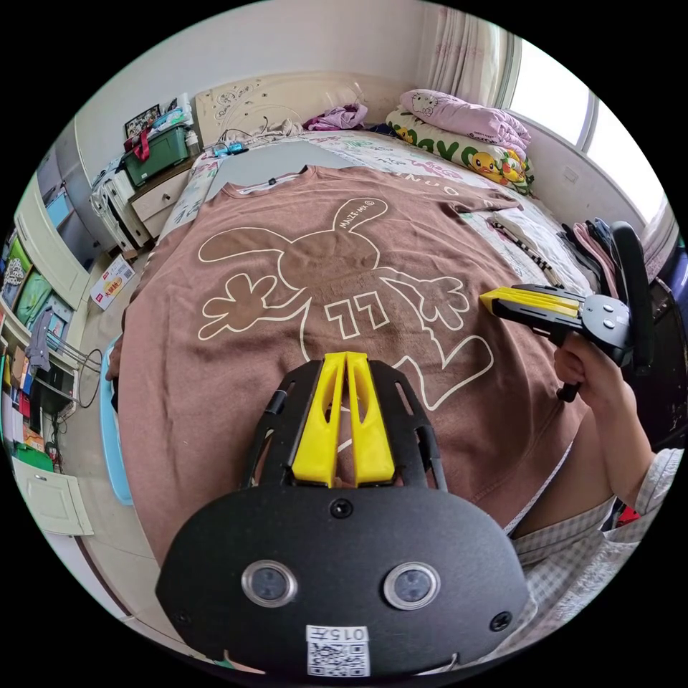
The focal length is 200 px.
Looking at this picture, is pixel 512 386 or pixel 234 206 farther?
pixel 234 206

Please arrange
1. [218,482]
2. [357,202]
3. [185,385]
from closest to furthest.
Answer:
[218,482]
[185,385]
[357,202]

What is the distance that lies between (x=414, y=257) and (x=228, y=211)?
351 mm

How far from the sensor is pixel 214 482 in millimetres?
122

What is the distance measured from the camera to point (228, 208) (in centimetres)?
29.6

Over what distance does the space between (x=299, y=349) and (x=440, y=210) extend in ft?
1.235

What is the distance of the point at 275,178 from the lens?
13.60 inches

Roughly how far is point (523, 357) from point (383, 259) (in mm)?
207

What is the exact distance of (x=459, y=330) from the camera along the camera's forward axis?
0.627 feet

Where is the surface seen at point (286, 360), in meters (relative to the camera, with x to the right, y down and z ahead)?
(-0.053, 0.009, 0.171)

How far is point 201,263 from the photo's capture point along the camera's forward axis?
9.00 inches

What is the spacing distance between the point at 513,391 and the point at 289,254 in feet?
0.984

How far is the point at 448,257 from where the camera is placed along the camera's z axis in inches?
9.56

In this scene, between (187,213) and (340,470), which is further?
(187,213)

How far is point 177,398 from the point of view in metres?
0.151

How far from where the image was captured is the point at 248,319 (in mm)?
189

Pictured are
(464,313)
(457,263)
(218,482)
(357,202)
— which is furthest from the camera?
(357,202)

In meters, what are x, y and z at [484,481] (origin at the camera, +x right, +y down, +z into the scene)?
(0.117, 0.113, 0.126)

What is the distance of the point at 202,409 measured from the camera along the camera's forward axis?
5.83 inches

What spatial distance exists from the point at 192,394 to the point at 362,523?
0.185m

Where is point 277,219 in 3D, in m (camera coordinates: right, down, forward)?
(-0.109, -0.206, 0.269)

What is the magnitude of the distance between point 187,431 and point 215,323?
11.2 centimetres
